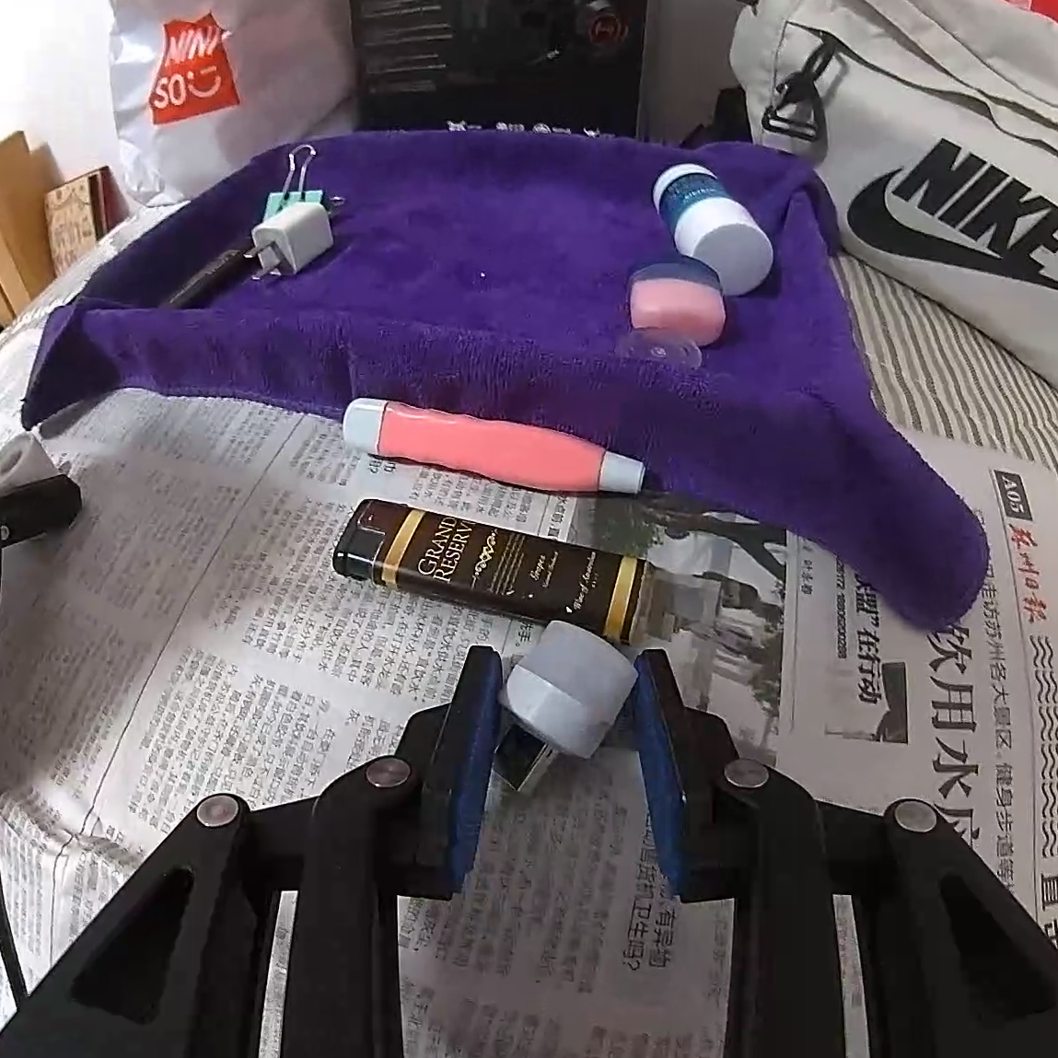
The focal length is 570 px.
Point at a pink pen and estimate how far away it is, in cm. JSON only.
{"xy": [489, 447], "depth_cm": 15.1}
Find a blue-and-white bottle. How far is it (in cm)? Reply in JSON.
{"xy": [709, 215], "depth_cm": 19.8}
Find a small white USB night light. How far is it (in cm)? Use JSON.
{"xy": [567, 691], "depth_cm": 10.5}
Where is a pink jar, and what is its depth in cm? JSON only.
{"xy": [675, 306], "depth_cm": 18.2}
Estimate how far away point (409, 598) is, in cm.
13.8
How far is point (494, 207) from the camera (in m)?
0.264
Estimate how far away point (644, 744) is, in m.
0.097
